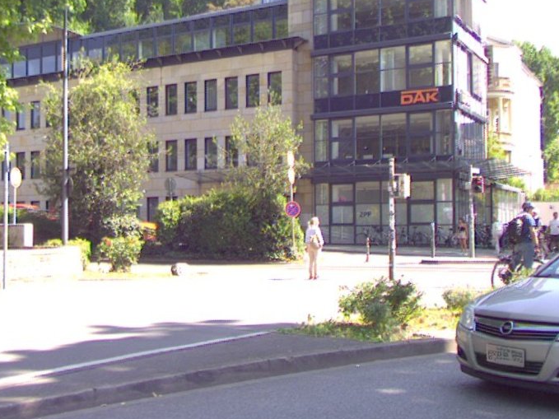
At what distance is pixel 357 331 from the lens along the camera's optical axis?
10.1 metres

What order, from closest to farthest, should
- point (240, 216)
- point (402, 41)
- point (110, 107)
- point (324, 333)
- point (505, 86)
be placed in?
1. point (324, 333)
2. point (240, 216)
3. point (110, 107)
4. point (402, 41)
5. point (505, 86)

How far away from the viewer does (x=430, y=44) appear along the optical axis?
4287 cm

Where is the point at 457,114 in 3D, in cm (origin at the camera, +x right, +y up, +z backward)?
(841, 444, -4177)

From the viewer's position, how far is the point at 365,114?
43.8 metres

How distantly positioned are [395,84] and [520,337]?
39.1 m

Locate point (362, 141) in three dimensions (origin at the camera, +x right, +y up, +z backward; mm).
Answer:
(4811, 3990, -51033)

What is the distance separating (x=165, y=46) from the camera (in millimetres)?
54909

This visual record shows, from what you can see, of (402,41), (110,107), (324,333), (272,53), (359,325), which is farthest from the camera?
(272,53)

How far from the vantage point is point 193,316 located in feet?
37.6

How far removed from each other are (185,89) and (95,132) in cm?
1331

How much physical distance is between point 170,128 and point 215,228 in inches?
696

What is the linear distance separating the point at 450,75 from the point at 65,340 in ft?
142

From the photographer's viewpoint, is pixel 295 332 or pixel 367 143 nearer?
pixel 295 332

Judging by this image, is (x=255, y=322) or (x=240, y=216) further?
(x=240, y=216)

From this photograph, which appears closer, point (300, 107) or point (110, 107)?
point (110, 107)

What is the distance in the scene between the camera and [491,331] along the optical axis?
7.38 m

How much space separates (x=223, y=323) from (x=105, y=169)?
2595cm

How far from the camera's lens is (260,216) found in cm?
3267

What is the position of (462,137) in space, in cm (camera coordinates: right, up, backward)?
(1006, 391, -4856)

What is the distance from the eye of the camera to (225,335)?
31.1ft

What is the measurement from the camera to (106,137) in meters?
34.3

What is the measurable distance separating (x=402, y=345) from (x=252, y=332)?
173cm
